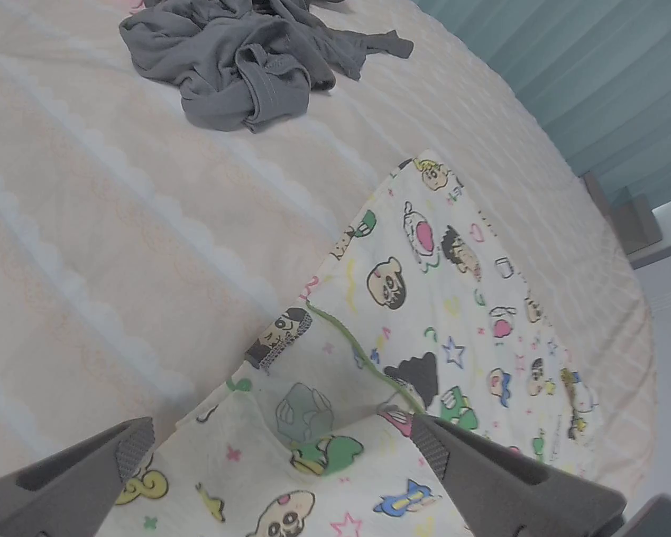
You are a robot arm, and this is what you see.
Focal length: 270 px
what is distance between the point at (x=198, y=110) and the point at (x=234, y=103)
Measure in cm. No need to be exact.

Looks like 3 centimetres.

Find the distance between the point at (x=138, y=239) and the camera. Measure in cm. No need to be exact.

It's roughly 14 centimetres from the lens.

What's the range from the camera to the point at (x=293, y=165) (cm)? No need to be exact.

It's 21 centimetres away.

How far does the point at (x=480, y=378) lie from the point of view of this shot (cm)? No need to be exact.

It's 23 centimetres away.

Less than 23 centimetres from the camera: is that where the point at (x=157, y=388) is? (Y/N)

Y

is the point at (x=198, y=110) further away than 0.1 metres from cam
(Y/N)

Y

